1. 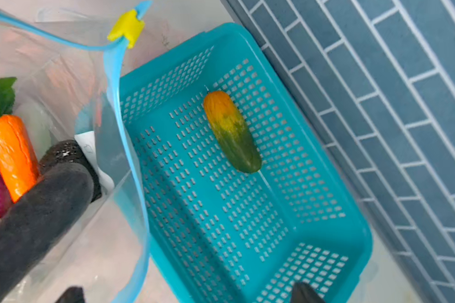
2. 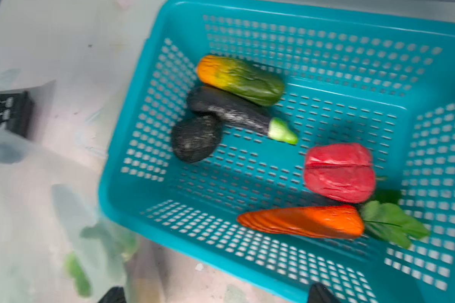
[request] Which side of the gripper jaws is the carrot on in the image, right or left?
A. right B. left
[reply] A
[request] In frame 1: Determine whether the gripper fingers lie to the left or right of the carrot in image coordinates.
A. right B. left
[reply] A
